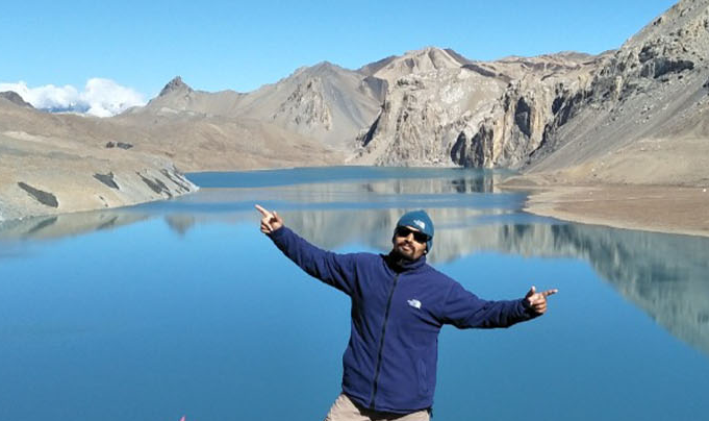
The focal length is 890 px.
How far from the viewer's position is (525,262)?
42517 millimetres

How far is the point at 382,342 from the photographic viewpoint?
17.3 ft

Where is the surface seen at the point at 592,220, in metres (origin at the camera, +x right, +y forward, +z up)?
(16.09, 59.25, -0.69)

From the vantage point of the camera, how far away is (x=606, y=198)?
7149cm

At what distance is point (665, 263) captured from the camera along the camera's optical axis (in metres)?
40.5

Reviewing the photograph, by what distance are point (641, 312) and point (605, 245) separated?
1887 cm

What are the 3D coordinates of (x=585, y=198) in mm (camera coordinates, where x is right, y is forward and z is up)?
(19263, 73309, 963)

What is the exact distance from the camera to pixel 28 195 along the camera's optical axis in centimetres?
6661

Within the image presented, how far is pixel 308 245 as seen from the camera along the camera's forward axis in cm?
577

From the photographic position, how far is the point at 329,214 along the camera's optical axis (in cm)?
6910

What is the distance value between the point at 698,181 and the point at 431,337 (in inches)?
2910

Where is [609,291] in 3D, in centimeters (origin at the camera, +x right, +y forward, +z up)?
(997, 3412, -316)

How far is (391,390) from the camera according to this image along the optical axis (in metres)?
5.22

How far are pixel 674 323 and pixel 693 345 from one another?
304 centimetres

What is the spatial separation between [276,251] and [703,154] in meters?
47.1

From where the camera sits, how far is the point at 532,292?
198 inches

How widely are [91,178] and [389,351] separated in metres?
75.3

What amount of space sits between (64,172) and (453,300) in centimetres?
7362
